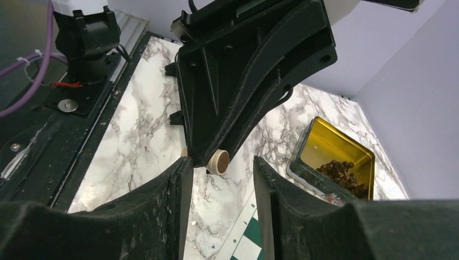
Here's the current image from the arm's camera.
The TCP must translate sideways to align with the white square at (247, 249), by 32 millimeters right.
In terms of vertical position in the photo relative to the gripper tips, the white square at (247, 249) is further down.
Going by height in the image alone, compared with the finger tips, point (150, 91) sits higher.
